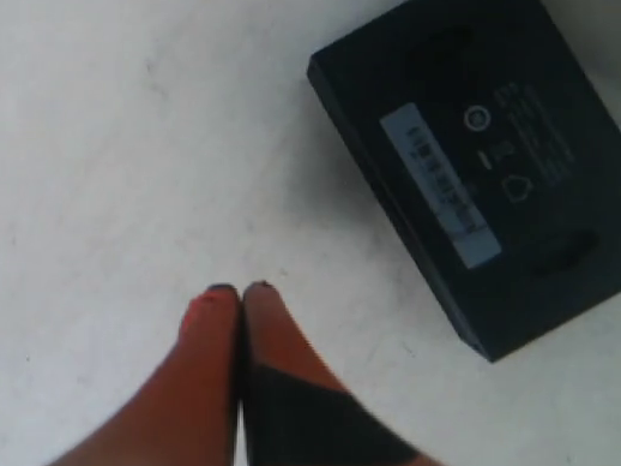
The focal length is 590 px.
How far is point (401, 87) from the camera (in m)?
0.140
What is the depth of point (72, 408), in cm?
16.3
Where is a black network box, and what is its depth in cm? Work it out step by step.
Position in the image: (478, 130)
Endpoints: (405, 4), (583, 310)
Span in the image = √((583 - 405)² + (310 - 4)²) = 354 px
True span ≈ 8.1 cm
Depth = focal length · true span / span in the image = 590 · 8.1 / 354 = 13.5 cm
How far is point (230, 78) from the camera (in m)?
0.165
